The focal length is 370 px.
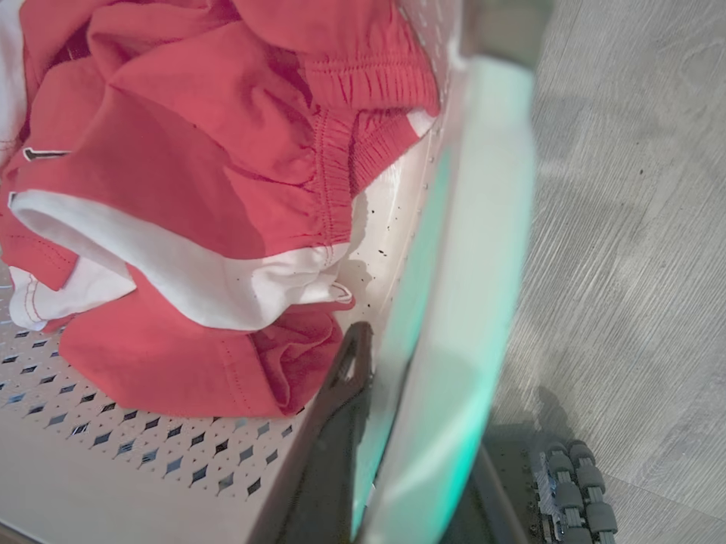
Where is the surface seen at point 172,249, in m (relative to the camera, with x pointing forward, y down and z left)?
(0.147, -0.009, 0.073)

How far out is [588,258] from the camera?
34.5cm

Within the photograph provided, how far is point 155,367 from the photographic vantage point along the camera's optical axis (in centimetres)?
16.4

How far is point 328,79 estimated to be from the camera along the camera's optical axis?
0.478ft

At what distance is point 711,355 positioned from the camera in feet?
1.084

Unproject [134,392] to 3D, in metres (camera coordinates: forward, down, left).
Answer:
(0.165, 0.052, 0.099)

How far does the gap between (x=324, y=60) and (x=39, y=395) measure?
196mm

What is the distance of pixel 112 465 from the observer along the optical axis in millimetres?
164

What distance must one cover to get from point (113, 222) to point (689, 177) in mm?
419

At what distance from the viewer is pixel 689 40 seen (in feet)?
0.936

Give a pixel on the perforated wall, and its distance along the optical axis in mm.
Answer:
[13,422], 167 mm

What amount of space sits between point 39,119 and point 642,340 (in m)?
0.473

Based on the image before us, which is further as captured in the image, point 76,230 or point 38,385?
point 38,385

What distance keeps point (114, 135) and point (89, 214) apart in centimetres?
3.5

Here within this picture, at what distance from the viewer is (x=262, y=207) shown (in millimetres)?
161

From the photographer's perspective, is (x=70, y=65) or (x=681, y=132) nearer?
(x=70, y=65)

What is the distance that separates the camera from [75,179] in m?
0.138

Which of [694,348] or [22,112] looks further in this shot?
[694,348]
